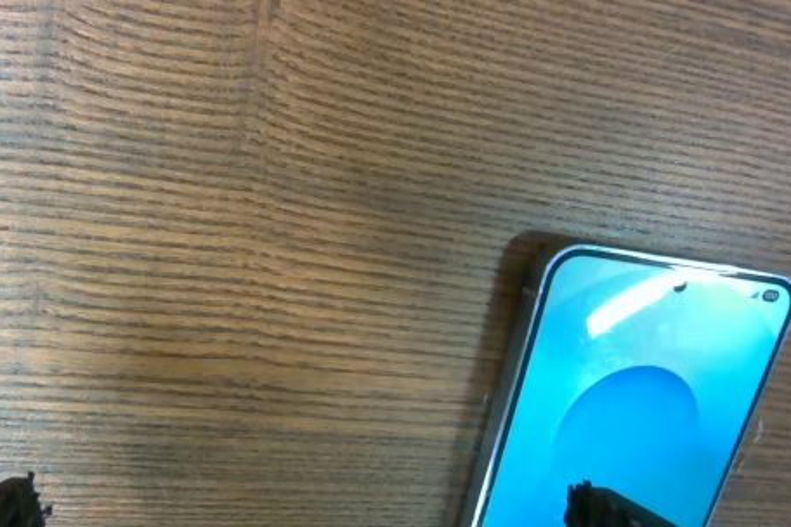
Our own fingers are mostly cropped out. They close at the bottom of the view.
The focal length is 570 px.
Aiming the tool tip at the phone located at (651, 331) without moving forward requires 80 mm right and 10 mm up.
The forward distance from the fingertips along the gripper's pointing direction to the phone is 47 mm.
